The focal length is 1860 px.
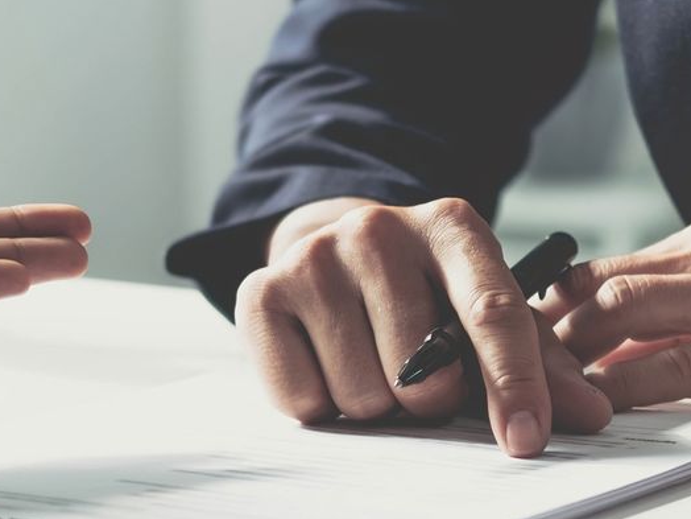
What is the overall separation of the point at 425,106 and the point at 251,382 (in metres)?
0.43

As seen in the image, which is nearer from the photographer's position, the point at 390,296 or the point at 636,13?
the point at 390,296

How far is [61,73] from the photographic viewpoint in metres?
2.84

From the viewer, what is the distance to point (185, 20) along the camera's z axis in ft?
10.2

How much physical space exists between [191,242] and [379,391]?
32 cm

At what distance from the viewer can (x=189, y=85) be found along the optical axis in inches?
122

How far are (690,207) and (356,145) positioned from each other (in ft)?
0.94

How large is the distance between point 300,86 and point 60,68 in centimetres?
152

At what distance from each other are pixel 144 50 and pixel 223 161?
0.23 metres

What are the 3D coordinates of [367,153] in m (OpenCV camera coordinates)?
(0.02, -0.07, 1.30)

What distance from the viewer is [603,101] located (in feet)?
12.2

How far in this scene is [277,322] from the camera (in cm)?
92

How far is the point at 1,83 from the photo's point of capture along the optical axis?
107 inches

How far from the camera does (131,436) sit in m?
0.88

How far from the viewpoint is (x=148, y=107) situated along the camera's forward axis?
3.04 metres

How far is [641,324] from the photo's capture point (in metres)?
0.96

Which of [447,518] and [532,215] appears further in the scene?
[532,215]

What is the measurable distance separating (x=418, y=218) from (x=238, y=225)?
26 centimetres

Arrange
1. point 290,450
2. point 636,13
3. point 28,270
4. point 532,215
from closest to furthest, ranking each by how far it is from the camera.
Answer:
point 290,450 < point 28,270 < point 636,13 < point 532,215

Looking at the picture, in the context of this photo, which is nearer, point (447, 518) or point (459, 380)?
point (447, 518)

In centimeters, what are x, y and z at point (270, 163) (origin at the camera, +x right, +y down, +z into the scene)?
(-5, -7, 127)

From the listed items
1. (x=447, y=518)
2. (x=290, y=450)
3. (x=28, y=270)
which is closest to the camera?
(x=447, y=518)

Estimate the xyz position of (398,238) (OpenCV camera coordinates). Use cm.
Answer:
(3, -1, 92)
